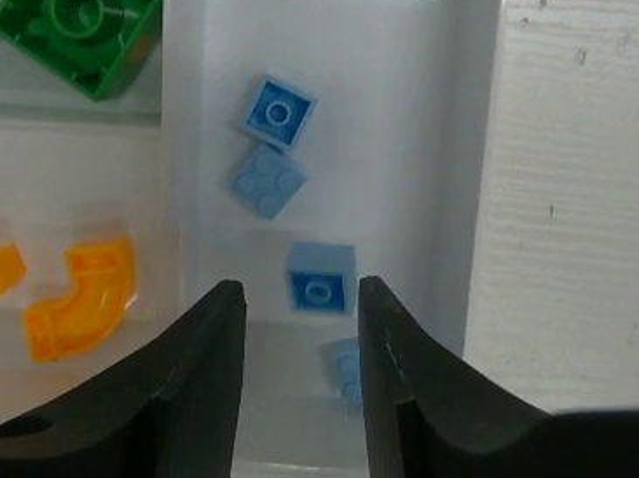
depth of the surface at <290, 241>
Answer in millimeters.
Answer: ~200mm.
How far away from the viewer does the surface at <245, 42> sit, in millimeters?
Answer: ~185mm.
Between the surface at <199, 220> and the surface at <376, 337>, which is further from where the shot was taken?
Answer: The surface at <199, 220>.
Give the depth of the surface at <234, 468> relative to the camera. Answer in millimeters.
Answer: ~222mm.
What's the distance between the surface at <234, 468> and the surface at <290, 241>, in millimeters?
Answer: ~78mm.
From this vantage point, how far off is the surface at <350, 386>, in millimeters?
Answer: ~200mm.
What is the direct line distance between the surface at <376, 337> and the surface at <458, 321>, in millimeters?
Answer: ~98mm.
